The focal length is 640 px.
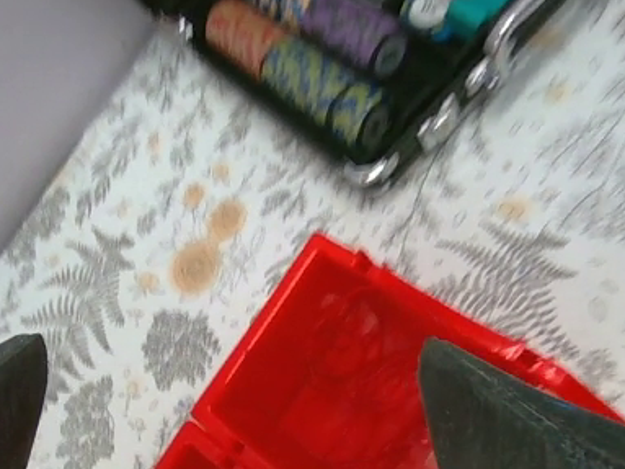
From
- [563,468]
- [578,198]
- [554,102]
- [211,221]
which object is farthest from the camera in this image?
[211,221]

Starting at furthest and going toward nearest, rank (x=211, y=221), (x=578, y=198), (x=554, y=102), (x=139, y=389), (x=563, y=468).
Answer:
(x=211, y=221) → (x=139, y=389) → (x=554, y=102) → (x=578, y=198) → (x=563, y=468)

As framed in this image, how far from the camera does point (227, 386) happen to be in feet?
1.073

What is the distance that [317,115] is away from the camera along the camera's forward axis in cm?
41.9

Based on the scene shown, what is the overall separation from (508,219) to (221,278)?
19.0 cm

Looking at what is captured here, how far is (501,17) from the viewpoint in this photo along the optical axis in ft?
1.236

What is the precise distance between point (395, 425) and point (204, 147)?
0.253 meters

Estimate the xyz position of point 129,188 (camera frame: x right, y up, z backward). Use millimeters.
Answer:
(-147, 37, -506)

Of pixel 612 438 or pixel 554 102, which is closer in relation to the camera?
pixel 612 438

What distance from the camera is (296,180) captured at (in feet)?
1.486

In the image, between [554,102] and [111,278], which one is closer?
[554,102]

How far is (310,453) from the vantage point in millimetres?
374

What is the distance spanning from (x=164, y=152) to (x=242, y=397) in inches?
9.42

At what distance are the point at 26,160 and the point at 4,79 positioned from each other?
0.074 meters

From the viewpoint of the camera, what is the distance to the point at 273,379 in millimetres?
357

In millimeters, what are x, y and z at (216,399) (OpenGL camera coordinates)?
(-50, -86, -326)

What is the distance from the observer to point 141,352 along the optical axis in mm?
447

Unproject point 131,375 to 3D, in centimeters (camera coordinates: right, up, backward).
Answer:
(-13.0, -10.0, -44.2)

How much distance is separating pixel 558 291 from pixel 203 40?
0.306 metres

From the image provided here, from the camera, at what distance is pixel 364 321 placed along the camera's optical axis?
39.1cm

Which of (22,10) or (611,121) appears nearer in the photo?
(611,121)

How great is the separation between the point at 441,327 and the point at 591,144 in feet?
0.526

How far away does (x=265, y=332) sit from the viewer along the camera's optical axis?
332 mm
